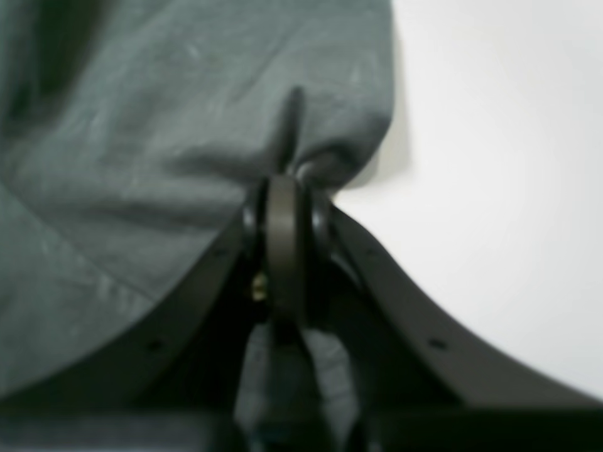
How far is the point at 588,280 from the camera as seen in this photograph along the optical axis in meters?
0.118

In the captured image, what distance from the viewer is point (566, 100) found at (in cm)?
11.9

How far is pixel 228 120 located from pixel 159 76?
0.097ft

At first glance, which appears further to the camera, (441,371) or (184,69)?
(184,69)

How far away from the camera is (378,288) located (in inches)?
2.79

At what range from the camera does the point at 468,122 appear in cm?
11.9

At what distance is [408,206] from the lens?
0.393ft

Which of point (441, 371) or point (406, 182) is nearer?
point (441, 371)

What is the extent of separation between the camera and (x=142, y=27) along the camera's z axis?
118 mm

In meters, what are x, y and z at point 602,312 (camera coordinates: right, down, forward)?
(0.101, 0.029, 0.117)

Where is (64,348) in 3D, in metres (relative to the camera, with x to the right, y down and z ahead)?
(-0.079, 0.040, 0.111)

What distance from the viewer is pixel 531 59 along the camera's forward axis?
4.68 inches

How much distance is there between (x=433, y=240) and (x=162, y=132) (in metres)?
0.099

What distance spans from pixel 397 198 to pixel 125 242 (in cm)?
9.4

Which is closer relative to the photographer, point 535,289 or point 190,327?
point 190,327

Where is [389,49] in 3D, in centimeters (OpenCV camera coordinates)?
(3.0, -6.1, 11.9)

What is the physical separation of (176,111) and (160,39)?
27mm

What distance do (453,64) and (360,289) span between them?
91mm

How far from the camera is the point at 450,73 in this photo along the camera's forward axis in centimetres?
11.9

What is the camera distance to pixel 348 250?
0.274 feet

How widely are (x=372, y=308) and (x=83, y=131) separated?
0.364 ft
